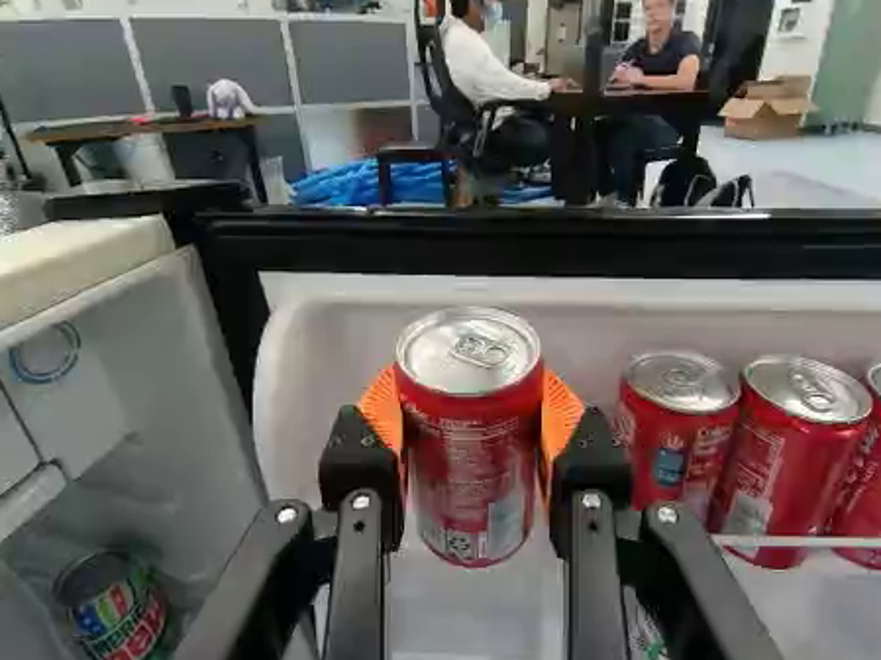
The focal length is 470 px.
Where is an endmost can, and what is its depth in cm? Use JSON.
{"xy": [466, 360], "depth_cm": 16.7}
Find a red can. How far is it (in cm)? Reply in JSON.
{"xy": [805, 409], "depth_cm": 21.5}
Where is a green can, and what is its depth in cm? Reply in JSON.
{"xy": [112, 600], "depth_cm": 35.4}
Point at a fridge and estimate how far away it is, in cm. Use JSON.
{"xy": [130, 374], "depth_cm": 30.6}
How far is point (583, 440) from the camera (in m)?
0.15
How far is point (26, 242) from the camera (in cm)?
20.6
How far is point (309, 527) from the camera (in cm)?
12.3
